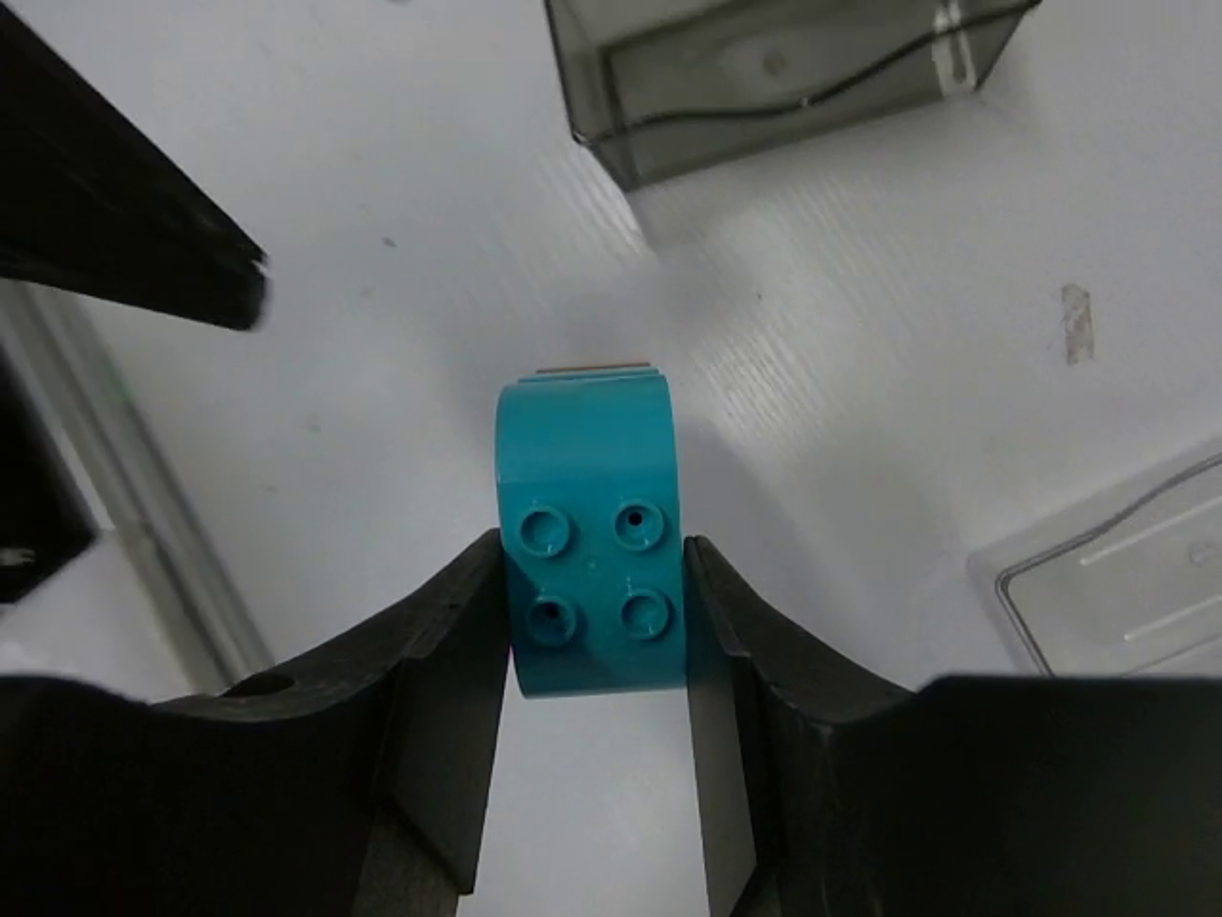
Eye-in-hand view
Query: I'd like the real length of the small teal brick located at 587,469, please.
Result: It comes to about 61 mm.
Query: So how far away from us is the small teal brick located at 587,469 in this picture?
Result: Approximately 130 mm.
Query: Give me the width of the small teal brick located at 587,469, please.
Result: roughly 31 mm
